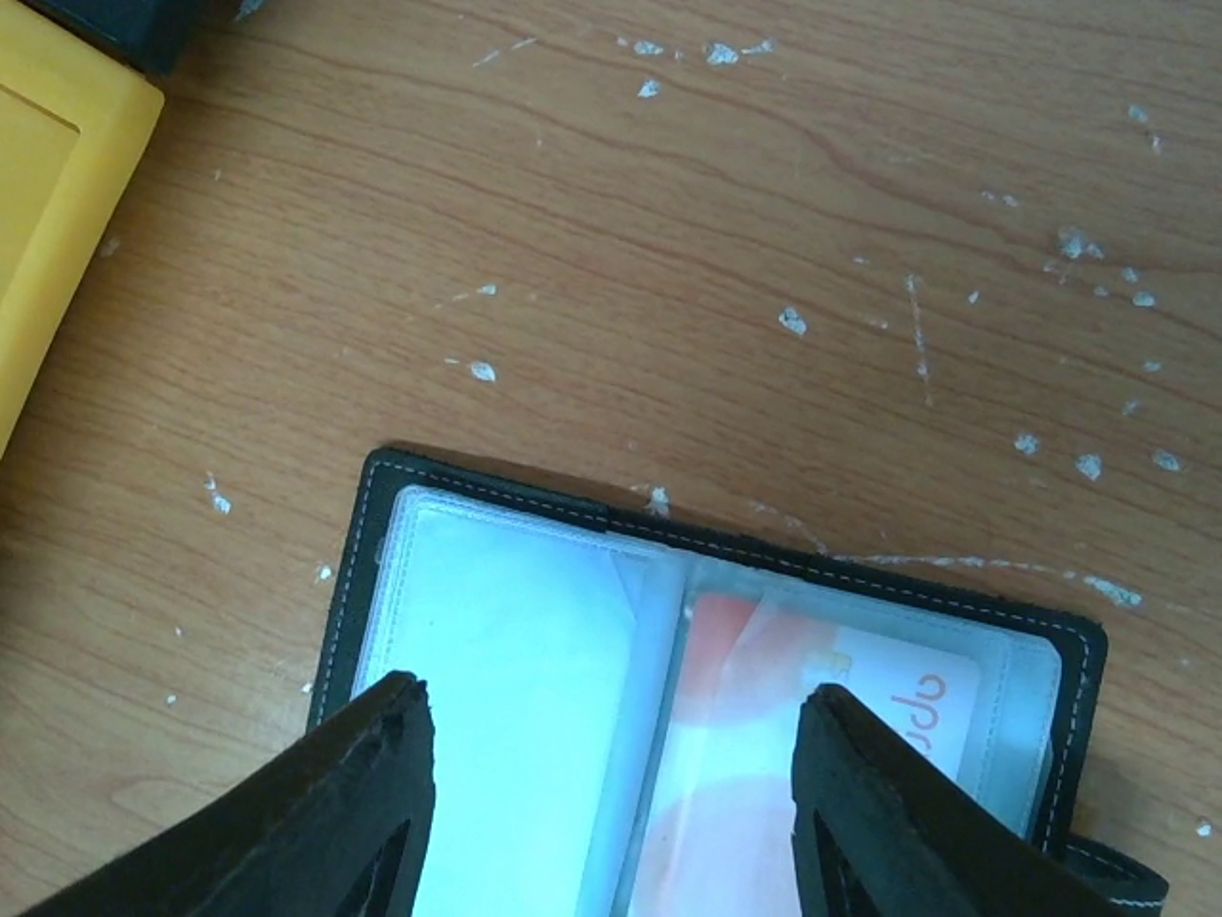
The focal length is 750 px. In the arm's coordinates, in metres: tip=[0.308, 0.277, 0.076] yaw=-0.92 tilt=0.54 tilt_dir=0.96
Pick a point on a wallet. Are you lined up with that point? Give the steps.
Wallet: at (617, 660)
Spot straight below the gripper: (671, 627)
Error right in the picture ≈ -0.010 m
Error up in the picture ≈ -0.006 m
Picture right, in the arm's axes = (cos(yaw), sin(yaw)) = (cos(-0.92), sin(-0.92)) = (0.606, -0.796)
Picture up, in the arm's axes = (-sin(yaw), cos(yaw)) = (0.796, 0.606)
Move = error right · picture right + error up · picture up = -0.010 · (0.606, -0.796) + (-0.006) · (0.796, 0.606) = (-0.011, 0.004) m
New position = tip + move = (0.308, 0.277) + (-0.011, 0.004) = (0.297, 0.281) m
Length of the move = √((-0.011)² + 0.004²) = 0.012 m
Lined up (within 0.02 m)? 0.012 < 0.02, so yes
